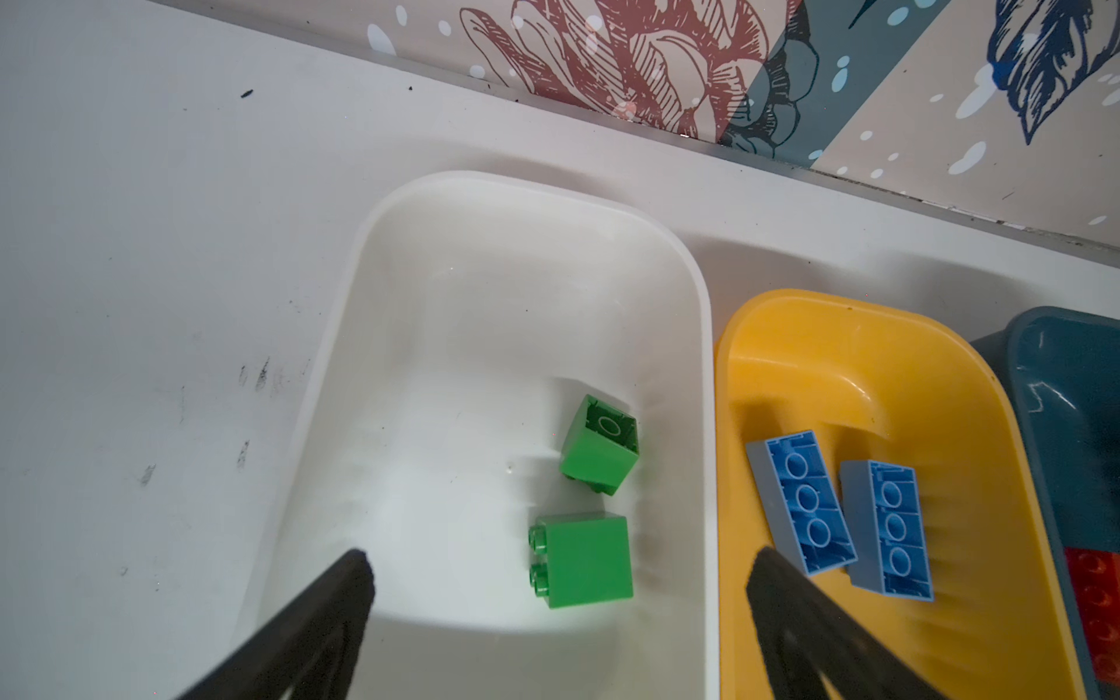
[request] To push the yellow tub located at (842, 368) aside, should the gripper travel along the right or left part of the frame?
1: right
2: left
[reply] 1
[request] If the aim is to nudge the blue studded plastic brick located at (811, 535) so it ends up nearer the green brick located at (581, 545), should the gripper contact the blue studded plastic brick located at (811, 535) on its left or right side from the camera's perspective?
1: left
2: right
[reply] 2
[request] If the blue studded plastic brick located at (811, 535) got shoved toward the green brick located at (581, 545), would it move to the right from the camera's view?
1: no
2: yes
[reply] 1
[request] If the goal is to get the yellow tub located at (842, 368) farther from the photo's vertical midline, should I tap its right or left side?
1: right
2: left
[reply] 2
